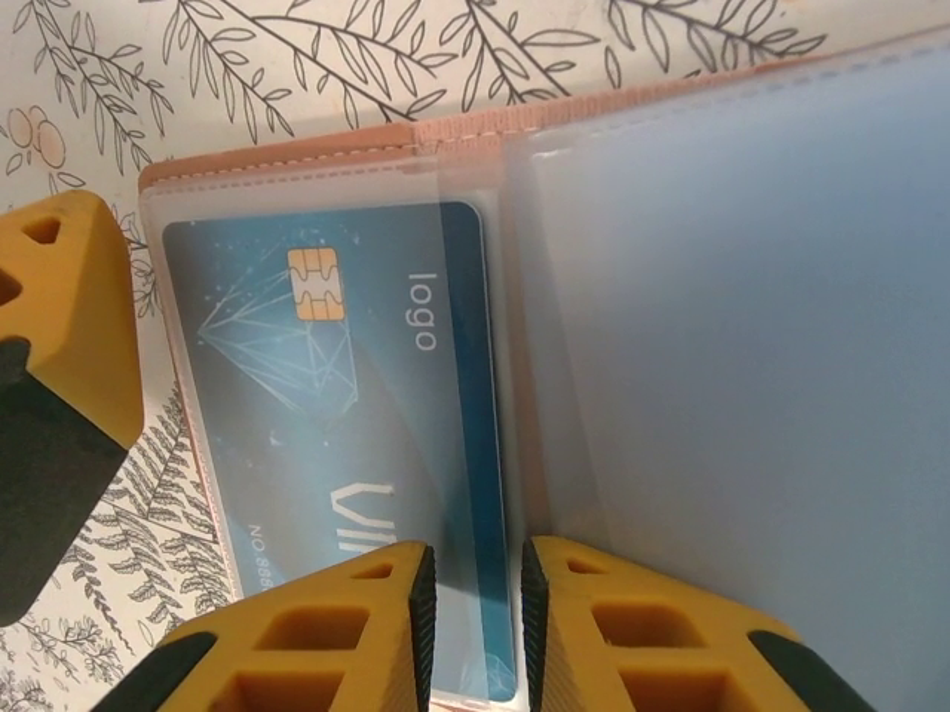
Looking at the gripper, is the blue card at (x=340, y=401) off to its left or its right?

left

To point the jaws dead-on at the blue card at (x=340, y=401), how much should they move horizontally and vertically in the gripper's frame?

left: 0.9 inches, then up: 0.9 inches

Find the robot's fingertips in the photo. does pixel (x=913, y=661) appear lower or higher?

lower

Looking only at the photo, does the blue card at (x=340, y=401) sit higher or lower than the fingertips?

higher

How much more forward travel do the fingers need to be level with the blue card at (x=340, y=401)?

roughly 0.5 inches

